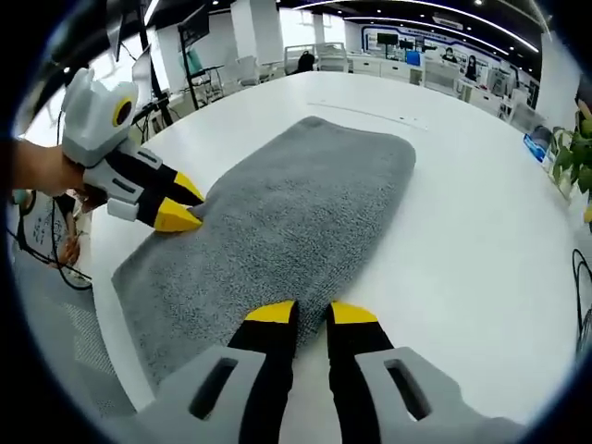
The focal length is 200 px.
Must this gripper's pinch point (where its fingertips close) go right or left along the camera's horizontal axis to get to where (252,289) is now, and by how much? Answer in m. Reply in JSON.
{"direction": "left", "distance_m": 0.048}

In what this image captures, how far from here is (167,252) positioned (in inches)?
5.89

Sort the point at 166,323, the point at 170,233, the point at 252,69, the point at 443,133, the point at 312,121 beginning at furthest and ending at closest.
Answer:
the point at 252,69 > the point at 443,133 > the point at 312,121 > the point at 170,233 > the point at 166,323

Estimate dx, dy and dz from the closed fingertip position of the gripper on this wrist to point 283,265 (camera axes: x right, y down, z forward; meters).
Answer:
(-0.027, -0.021, 0.004)

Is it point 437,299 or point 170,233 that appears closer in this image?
point 437,299

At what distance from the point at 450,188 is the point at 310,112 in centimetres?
31.3

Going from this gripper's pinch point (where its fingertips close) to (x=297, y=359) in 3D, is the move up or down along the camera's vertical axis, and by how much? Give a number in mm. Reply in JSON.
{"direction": "down", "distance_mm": 38}

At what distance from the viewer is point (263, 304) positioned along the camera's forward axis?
0.381 feet

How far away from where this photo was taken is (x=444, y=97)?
0.535 m

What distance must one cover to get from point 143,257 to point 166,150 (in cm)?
33.8

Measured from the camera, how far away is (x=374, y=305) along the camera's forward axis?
12.2 cm

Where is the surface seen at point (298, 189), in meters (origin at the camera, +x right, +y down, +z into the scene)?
(-0.007, -0.025, 0.175)

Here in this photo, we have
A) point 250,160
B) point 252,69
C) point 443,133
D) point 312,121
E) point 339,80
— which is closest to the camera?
point 250,160

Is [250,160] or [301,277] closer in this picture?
[301,277]

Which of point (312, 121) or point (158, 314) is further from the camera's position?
point (312, 121)

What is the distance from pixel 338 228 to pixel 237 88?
3503 millimetres

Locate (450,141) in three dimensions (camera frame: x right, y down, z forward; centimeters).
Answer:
(27.3, -14.2, 27.2)

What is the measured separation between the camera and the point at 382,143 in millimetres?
210

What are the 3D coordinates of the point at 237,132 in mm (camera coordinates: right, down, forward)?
(-135, -166, 345)

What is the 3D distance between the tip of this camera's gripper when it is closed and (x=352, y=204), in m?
0.075

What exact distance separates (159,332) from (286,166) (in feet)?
0.667

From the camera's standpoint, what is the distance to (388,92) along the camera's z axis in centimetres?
50.7

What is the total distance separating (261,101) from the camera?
0.497 meters

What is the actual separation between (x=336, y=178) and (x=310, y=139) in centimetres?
9.2

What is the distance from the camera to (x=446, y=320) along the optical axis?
102 millimetres

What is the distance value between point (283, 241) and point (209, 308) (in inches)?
2.94

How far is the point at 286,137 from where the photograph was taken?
9.86 inches
